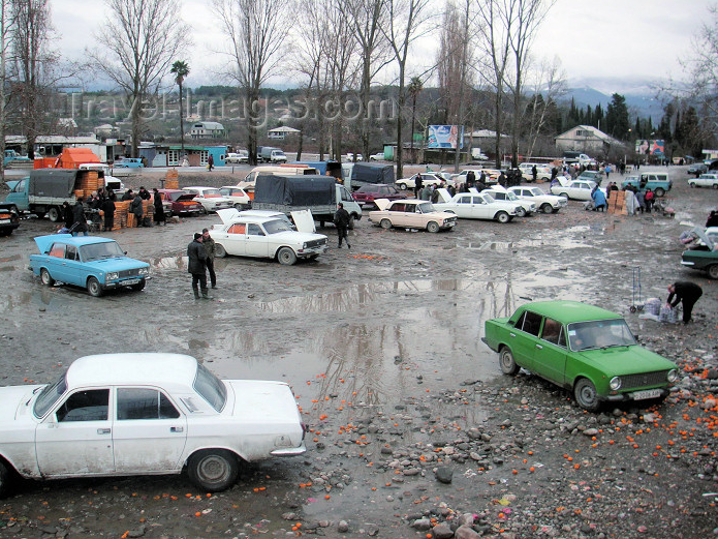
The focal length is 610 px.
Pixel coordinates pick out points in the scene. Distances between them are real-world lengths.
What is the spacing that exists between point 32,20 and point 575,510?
4447 cm

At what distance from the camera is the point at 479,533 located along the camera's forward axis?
5927 mm

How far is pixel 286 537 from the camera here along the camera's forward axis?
19.4ft

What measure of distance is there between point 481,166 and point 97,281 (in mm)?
59951

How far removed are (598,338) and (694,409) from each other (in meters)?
1.59

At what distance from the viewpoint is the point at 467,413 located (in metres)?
8.97

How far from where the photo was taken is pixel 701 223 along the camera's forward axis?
3044cm

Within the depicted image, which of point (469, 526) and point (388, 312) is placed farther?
point (388, 312)

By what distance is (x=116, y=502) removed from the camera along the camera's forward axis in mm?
6514

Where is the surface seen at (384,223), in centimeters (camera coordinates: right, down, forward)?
(116, -204, 2756)

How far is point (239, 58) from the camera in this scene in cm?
5027

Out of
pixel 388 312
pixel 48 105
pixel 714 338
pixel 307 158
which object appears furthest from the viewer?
pixel 307 158

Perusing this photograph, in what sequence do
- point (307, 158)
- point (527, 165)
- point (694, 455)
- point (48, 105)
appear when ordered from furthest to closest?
point (307, 158)
point (527, 165)
point (48, 105)
point (694, 455)

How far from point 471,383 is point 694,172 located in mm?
62180

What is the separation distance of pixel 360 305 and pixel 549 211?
2167cm

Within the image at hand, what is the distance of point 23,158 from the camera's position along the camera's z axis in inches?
2193

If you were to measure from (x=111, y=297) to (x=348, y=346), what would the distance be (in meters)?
7.04

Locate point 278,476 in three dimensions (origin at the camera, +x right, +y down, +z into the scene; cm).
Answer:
(-94, 241, 714)

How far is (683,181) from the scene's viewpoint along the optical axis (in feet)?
194

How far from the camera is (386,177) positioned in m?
37.9

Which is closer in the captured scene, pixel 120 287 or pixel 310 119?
pixel 120 287

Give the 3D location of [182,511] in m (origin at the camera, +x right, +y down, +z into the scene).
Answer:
(-1.82, 2.49, 6.32)

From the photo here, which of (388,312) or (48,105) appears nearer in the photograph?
(388,312)
